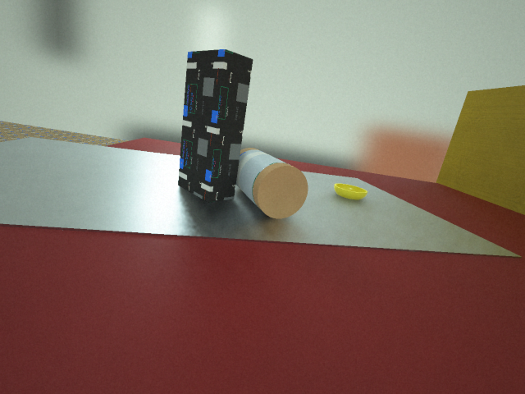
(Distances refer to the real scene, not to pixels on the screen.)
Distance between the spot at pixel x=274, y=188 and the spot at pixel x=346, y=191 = 19 centimeters
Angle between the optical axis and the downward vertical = 74°
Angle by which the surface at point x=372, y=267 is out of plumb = 90°
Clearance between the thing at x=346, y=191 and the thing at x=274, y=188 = 12 centimeters
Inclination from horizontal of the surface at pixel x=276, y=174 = 90°
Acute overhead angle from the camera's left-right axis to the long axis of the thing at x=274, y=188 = 68°
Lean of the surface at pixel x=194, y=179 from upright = 0°
